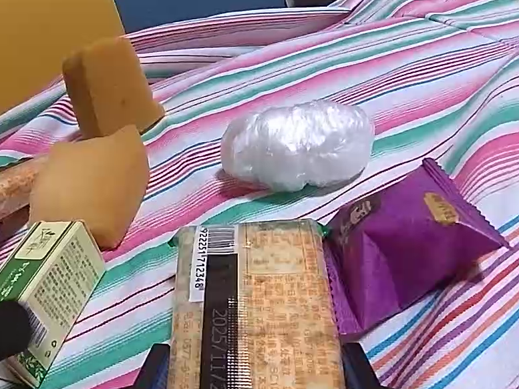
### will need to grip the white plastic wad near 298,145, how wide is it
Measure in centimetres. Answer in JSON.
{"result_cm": 4.1}

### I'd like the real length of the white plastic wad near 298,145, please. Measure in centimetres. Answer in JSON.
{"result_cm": 7.3}

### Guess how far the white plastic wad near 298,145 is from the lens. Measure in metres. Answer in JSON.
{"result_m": 0.183}

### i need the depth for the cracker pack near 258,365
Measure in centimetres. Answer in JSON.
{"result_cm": 10.4}

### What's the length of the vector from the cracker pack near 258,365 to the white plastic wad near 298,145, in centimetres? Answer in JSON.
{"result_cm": 11.2}

